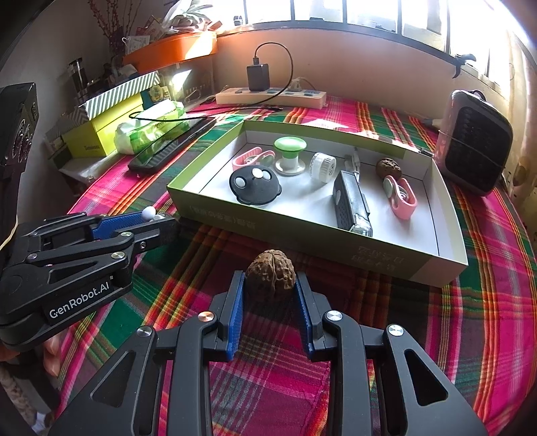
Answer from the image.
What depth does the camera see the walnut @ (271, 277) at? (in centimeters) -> 10.2 cm, roughly.
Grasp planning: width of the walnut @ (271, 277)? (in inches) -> 1.0 in
